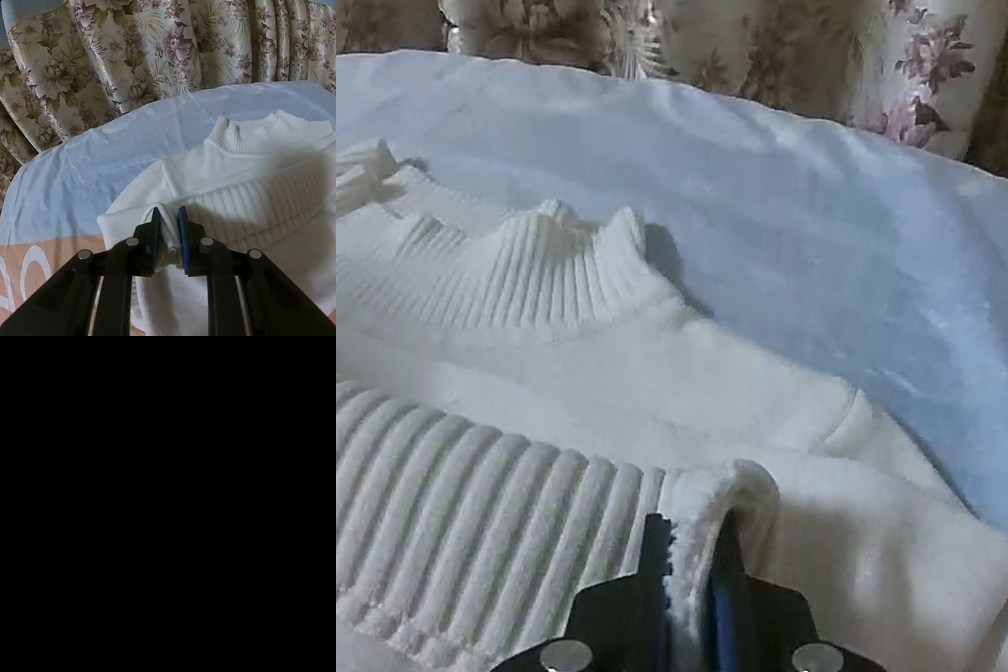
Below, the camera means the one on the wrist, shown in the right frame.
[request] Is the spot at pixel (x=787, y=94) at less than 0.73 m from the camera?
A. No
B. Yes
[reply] B
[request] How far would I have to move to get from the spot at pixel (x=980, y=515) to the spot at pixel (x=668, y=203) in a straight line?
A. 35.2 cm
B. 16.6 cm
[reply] B
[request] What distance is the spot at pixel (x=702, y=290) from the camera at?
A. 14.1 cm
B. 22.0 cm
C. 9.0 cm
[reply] B
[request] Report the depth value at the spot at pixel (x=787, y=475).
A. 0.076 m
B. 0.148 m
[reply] B
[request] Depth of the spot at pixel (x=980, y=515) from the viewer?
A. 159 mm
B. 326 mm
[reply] A
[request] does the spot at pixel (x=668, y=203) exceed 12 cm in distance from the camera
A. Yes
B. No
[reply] A
